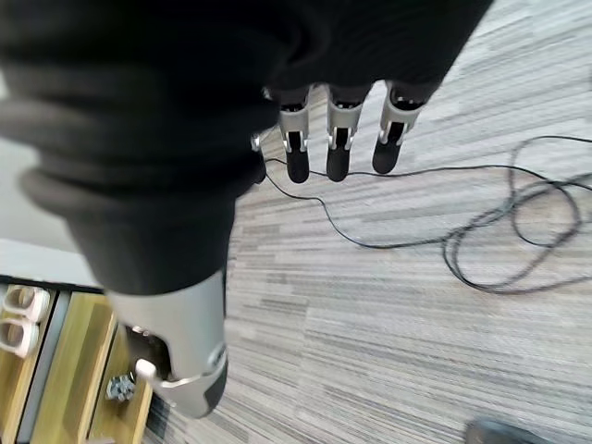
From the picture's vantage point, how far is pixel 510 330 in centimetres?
51.7

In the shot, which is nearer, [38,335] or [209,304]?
[209,304]

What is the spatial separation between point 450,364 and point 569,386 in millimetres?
171

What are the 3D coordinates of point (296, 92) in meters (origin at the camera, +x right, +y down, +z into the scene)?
(0.006, -0.053, 0.108)

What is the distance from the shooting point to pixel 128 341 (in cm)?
6.3

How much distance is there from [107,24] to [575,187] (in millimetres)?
718

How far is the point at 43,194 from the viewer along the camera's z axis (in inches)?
1.92

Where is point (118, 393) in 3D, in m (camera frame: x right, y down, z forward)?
(-0.570, 0.553, 1.034)

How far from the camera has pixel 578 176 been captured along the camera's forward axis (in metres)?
0.51

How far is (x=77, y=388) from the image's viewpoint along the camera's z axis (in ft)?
3.06

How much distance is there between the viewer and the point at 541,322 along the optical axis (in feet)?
1.61

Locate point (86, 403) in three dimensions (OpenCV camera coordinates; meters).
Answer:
(-0.604, 0.520, 0.911)

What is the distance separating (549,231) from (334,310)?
1.511ft

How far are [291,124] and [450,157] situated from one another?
666 mm

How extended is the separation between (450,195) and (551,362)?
0.35m

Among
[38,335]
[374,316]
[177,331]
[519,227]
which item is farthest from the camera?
[38,335]

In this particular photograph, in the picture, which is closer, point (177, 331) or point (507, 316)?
point (177, 331)

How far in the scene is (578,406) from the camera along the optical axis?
435 millimetres

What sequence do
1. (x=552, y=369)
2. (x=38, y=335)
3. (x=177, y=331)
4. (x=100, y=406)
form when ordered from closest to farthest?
(x=177, y=331) → (x=552, y=369) → (x=38, y=335) → (x=100, y=406)

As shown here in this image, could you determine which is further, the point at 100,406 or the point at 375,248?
the point at 100,406

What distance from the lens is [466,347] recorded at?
55.3 cm

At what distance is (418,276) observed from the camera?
0.65m

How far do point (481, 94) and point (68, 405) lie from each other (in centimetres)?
143.2
